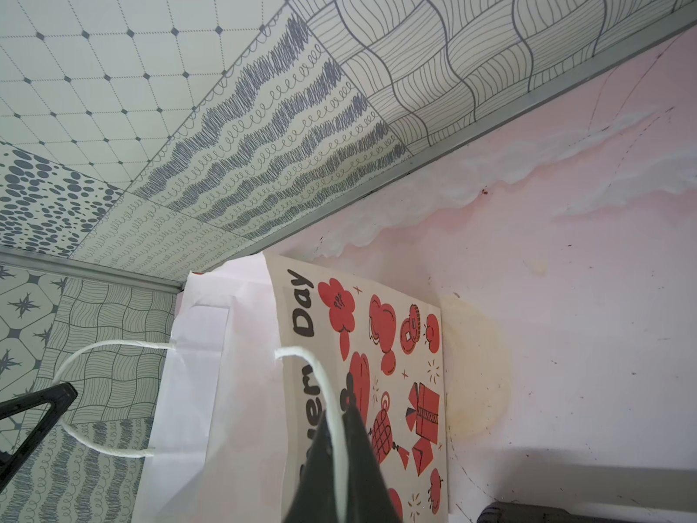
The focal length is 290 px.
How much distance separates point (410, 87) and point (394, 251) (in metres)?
0.20

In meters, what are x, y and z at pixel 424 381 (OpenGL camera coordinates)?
(0.080, -0.117, -0.315)

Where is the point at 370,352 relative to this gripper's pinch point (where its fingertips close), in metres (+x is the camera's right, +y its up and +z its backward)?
(0.020, -0.018, -0.139)

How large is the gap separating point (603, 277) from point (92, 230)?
0.84m

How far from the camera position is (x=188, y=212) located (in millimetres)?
560

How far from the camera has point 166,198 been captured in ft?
1.70

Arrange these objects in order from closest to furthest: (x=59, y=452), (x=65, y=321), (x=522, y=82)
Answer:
(x=522, y=82), (x=59, y=452), (x=65, y=321)

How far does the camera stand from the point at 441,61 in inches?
13.42

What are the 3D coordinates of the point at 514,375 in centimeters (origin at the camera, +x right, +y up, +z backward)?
(17.3, -11.1, -31.6)

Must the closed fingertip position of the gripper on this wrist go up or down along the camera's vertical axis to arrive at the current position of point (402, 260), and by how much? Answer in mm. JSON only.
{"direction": "up", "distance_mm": 51}

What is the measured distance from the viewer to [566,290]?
307 mm

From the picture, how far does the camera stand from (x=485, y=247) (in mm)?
364

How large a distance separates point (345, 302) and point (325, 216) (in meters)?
0.37

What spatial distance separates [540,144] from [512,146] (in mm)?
29

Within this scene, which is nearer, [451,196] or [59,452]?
[451,196]

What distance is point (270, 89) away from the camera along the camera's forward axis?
0.35 meters

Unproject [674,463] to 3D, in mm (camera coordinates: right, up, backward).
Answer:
(253, -146, -241)

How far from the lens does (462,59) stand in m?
0.34

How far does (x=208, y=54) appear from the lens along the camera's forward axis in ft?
1.00

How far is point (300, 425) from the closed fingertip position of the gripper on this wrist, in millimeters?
55

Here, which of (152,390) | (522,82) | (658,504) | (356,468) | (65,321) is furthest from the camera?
(152,390)

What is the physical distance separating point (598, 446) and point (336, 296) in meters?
0.27

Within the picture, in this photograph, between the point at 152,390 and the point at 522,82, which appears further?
the point at 152,390

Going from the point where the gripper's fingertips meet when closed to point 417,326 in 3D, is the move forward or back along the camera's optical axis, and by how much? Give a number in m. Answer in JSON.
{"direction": "forward", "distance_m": 0.224}

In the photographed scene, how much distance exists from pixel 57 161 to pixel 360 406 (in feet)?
1.78

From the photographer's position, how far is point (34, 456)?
585 millimetres

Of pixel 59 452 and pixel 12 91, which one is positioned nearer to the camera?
pixel 12 91
